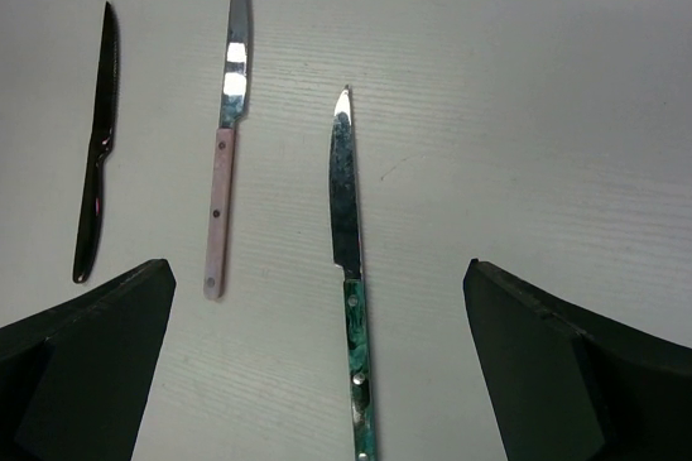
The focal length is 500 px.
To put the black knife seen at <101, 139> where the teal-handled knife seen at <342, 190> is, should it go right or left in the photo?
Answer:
right
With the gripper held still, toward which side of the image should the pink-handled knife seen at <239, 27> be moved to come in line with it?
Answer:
right
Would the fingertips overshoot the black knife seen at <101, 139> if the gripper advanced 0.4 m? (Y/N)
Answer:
Y.
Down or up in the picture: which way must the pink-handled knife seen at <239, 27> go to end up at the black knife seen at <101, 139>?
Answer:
down
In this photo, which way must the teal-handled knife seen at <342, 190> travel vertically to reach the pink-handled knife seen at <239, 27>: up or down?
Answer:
up
